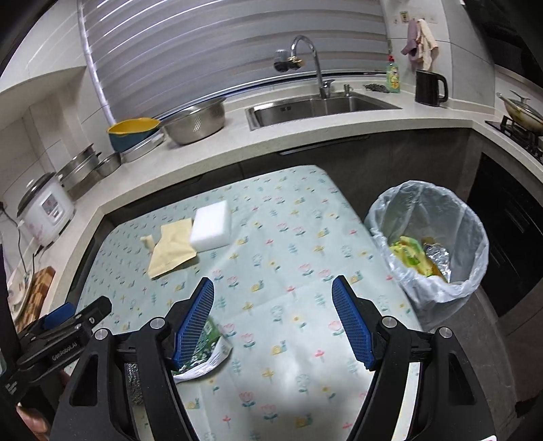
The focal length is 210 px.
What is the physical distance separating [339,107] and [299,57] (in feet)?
1.161

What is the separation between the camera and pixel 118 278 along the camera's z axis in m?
0.368

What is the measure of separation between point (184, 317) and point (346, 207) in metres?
0.344

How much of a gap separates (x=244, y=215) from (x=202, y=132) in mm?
427

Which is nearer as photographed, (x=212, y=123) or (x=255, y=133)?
(x=255, y=133)

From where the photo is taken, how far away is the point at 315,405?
162mm

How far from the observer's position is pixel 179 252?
34.1 cm

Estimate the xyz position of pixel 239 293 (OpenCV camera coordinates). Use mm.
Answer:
(-48, 93, 289)

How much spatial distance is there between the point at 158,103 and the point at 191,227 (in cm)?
90.8

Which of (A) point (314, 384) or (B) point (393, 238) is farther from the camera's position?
(B) point (393, 238)

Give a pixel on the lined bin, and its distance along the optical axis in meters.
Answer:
(428, 237), 0.404 meters

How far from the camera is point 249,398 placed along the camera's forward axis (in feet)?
0.591

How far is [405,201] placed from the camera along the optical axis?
0.382 metres

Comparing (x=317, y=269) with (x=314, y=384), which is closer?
(x=314, y=384)

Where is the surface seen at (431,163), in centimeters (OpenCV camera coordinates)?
(64.7, -26.5, 64.8)

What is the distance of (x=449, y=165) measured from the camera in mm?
667

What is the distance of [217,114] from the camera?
64.0 centimetres

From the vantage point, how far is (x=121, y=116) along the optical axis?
0.816 m
